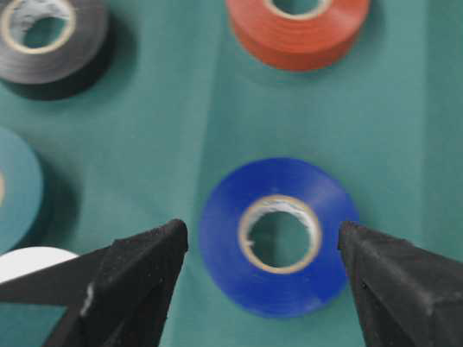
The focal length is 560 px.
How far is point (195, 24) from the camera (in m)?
0.308
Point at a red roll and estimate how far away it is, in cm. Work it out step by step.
Location: (298, 39)
Endpoints: (236, 35), (356, 35)
Size in pixels = 356 − 236 = 120 px
True size ≈ 6.3 cm
Depth = focal length × true size / size in pixels = 560 × 6.3 / 120 = 29.4 cm
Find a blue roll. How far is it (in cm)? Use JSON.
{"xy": [278, 276], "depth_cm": 25.2}
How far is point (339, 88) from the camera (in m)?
0.299
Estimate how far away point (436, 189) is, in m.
0.284
